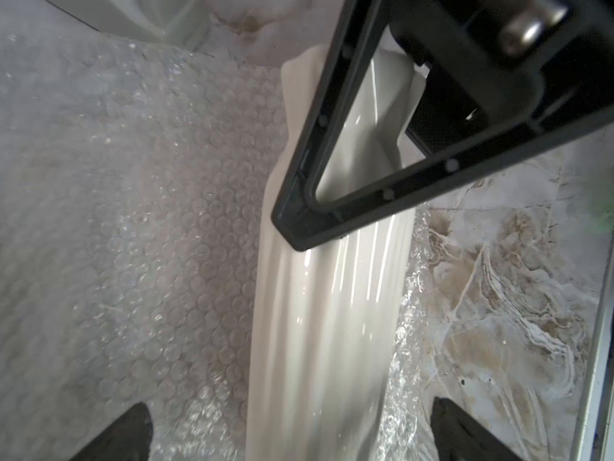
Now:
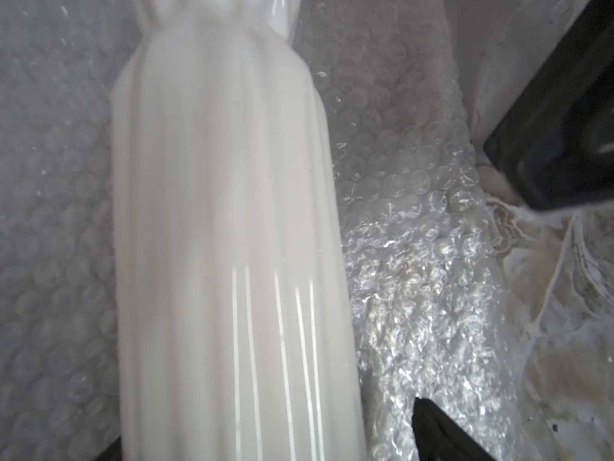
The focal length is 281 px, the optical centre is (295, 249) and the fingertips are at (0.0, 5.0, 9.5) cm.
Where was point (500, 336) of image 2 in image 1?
[428, 317]
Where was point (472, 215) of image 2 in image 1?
[417, 239]
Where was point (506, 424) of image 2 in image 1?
[428, 373]
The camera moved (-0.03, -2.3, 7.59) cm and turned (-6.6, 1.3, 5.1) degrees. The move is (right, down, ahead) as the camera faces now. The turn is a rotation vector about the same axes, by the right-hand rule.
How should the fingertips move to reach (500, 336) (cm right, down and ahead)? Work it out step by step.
Match in image 1: (428, 317)
Lens distortion: small
With the camera's turn undone = (428, 317) rotated by (6.6, -1.3, -5.1) degrees = (422, 272)
Disparity in x = 422 - 500 = -78 px
Pixels from centre = 422 - 295 = 127 px
Depth = (focal length × move right - pixels from centre × move ahead) / disparity = (281 × (-0.03) - 127 × 7.59) / (-78) = (-8.43 - 963.93) / (-78) = -972.36 / (-78) = 12.5 cm
Right of the camera ≈ 9.1 cm
Down from the camera ≈ 3.6 cm
Offset = (right, down, depth) - fingertips = (9.1, 3.6, 12.5) - (0.0, 5.0, 9.5) = (9.1, -1.4, 3.0) cm
Between the fingers? no
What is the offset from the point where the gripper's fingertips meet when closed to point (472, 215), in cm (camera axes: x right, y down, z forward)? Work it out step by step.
Match in image 1: (417, 239)
Lens distortion: small
With the camera's turn undone = (417, 239) rotated by (6.6, -1.3, -5.1) degrees = (408, 196)
Disparity in x = 408 - 472 = -64 px
Pixels from centre = 408 - 295 = 113 px
Depth = (focal length × move right - pixels from centre × move ahead) / disparity = (281 × (-0.03) - 113 × 7.59) / (-64) = (-8.43 - 857.67) / (-64) = -866.1 / (-64) = 13.5 cm
Right of the camera = (x - centre x) × depth / focal length = (472 - 295) × 13.5 / 281 = 8.5 cm
Down from the camera = (y - centre y) × depth / focal length = (215 - 249) × 13.5 / 281 = -1.6 cm
Offset = (right, down, depth) - fingertips = (8.5, -1.6, 13.5) - (0.0, 5.0, 9.5) = (8.5, -6.6, 4.0) cm
Between the fingers? no
